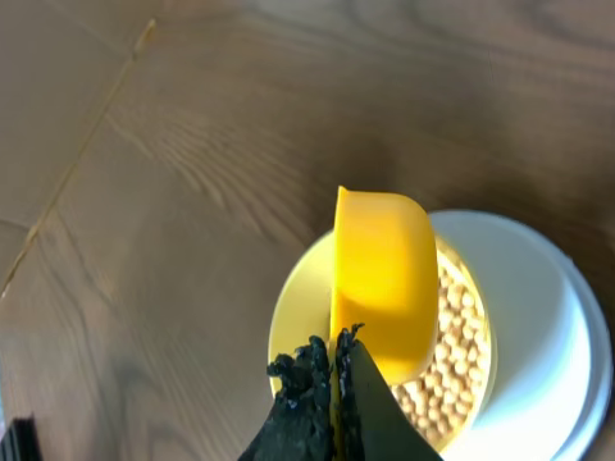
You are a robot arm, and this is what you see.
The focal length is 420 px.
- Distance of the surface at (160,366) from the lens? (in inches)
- ~16.7in
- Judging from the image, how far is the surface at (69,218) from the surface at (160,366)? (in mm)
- ~433mm
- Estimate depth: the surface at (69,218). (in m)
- ~0.728m
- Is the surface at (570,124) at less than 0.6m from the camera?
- Yep
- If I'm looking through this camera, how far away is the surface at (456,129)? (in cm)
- ~29.4cm
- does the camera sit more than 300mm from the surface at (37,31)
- Yep
